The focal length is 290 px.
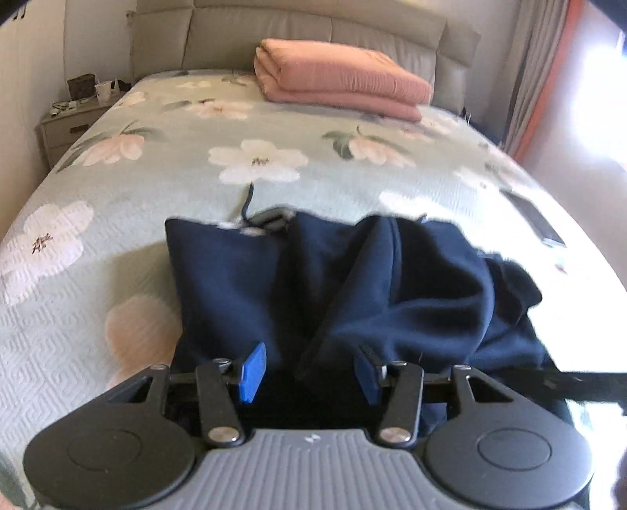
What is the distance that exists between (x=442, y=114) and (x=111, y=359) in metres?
1.82

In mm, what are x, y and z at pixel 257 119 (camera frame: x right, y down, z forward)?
(-147, -424, 690)

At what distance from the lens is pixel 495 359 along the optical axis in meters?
0.30

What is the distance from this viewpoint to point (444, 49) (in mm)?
1256

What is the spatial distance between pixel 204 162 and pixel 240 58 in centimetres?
100.0

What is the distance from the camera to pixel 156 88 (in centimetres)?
83.5

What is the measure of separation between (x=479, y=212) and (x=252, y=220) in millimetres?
517

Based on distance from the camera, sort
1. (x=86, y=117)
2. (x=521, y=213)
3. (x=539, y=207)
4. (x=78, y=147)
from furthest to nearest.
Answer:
1. (x=86, y=117)
2. (x=539, y=207)
3. (x=521, y=213)
4. (x=78, y=147)

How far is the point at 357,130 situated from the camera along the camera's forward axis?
0.77 metres

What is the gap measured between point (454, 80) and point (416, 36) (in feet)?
1.34

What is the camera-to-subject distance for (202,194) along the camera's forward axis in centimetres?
41.9

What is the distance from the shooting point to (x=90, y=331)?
0.775 feet

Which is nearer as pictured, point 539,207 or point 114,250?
point 114,250

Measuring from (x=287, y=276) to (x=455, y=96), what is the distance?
1.93m

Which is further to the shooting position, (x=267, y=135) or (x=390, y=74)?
(x=390, y=74)

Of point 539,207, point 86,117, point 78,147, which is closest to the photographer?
point 78,147

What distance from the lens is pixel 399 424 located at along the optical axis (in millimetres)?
64

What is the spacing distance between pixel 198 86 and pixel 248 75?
1.053 feet

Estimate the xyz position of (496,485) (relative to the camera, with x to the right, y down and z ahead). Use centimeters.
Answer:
(3.6, 4.1, 3.9)

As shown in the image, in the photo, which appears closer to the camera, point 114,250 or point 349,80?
point 114,250

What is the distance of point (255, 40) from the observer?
3.309ft

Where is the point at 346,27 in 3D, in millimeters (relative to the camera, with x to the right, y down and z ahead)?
(171, -1276, 1076)

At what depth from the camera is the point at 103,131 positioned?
1.769ft
